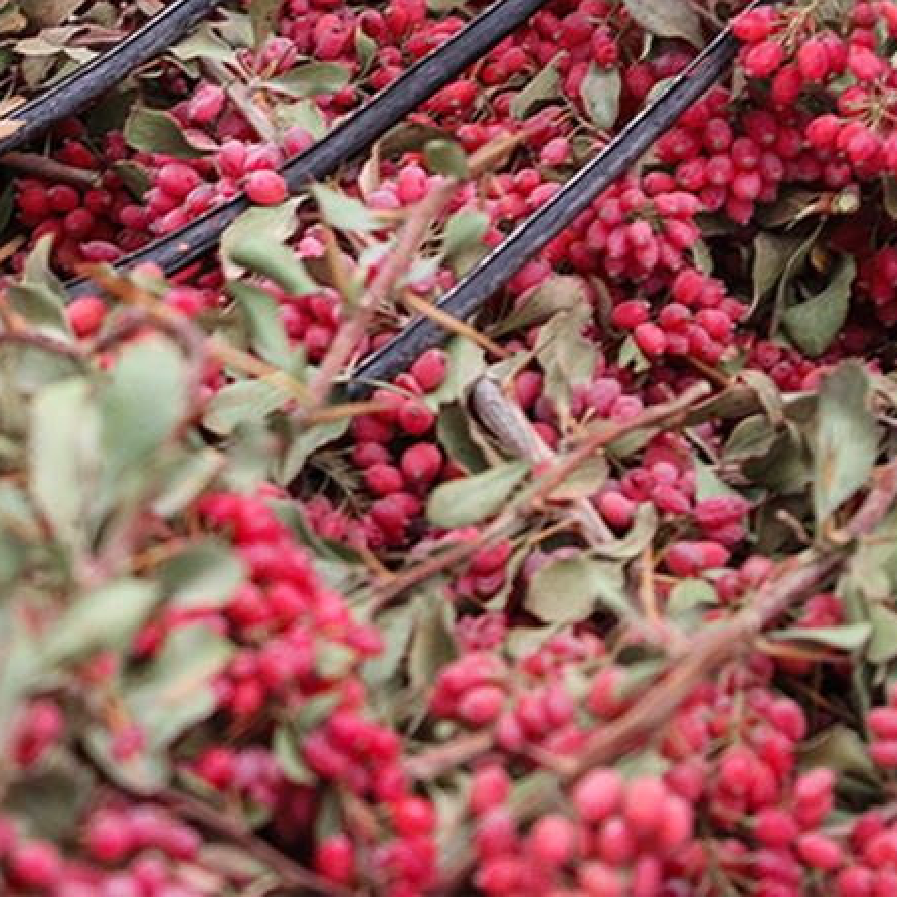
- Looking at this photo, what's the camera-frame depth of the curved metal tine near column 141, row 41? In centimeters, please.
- 87.2 cm
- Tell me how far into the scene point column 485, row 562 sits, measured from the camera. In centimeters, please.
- 77.7 cm
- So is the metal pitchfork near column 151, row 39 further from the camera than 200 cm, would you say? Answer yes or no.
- no
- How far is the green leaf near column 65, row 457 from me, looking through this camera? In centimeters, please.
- 67.0 cm
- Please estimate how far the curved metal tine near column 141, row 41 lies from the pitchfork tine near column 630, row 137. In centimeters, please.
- 11.8 cm
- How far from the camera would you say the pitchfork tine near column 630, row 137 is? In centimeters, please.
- 85.3 cm
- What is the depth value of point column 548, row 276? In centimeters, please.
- 84.4 cm
